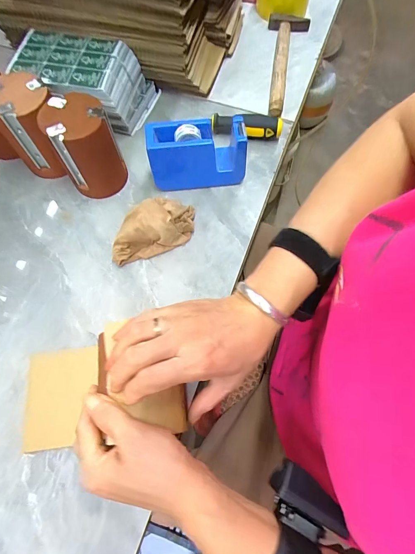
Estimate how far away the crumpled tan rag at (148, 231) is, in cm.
39.4
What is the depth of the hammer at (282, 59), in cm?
52.7
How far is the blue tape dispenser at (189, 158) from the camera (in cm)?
41.7
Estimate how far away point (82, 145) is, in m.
0.362
